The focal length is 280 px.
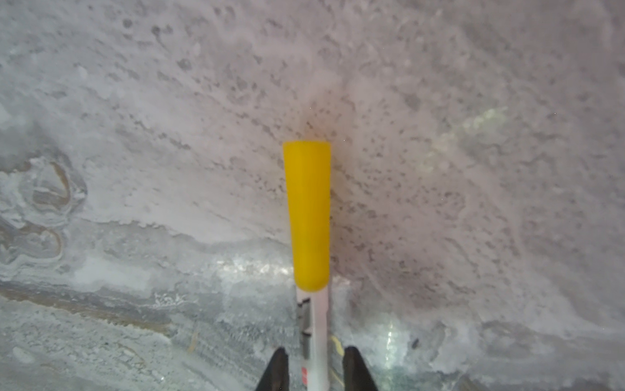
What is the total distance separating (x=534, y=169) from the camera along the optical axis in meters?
0.075

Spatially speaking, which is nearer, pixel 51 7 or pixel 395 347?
pixel 51 7

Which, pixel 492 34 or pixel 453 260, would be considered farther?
pixel 453 260

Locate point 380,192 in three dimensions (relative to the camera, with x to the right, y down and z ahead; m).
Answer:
(0.020, -0.001, 0.083)

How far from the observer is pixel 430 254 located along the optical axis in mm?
88

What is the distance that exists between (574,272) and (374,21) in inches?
3.52

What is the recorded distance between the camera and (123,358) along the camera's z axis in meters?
0.126

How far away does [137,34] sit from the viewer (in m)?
0.078

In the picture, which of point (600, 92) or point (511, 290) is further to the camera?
point (511, 290)

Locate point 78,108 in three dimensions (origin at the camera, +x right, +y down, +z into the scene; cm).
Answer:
(-7.2, -2.5, 8.8)

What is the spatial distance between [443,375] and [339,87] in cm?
10.3

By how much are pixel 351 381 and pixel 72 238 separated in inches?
4.36

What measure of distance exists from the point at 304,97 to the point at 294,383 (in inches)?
4.19

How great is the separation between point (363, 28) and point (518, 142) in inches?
1.92

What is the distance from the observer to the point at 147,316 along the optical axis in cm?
11.5

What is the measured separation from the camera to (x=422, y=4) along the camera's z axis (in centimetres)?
6.7

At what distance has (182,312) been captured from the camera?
4.38 inches

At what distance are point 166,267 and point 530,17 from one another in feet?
0.421

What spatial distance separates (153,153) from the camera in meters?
0.090

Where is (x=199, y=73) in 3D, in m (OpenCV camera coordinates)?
(-0.032, -0.032, 0.079)

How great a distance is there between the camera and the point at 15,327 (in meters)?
0.130
